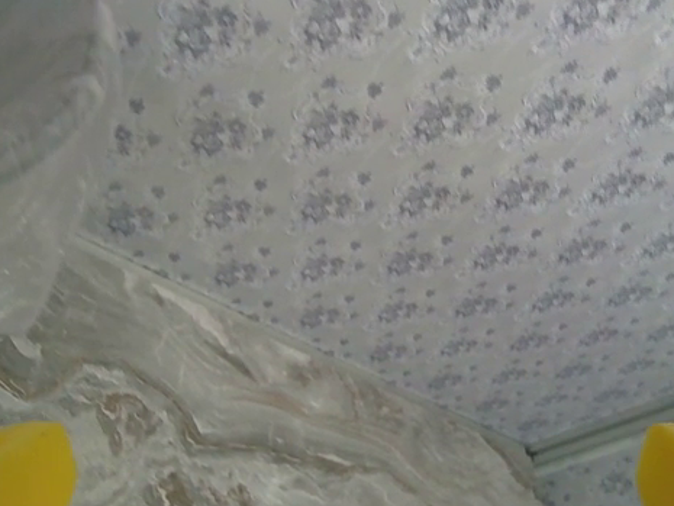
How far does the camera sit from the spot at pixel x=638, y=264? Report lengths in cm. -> 58.7 cm
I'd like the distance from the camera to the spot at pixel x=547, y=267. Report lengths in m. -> 0.585 m
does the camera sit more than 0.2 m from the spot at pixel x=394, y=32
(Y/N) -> Y
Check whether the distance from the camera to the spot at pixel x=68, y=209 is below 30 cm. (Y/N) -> Y
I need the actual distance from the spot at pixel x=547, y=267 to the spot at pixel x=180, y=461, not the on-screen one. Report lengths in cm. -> 39.6 cm
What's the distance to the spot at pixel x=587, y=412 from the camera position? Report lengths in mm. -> 867 mm
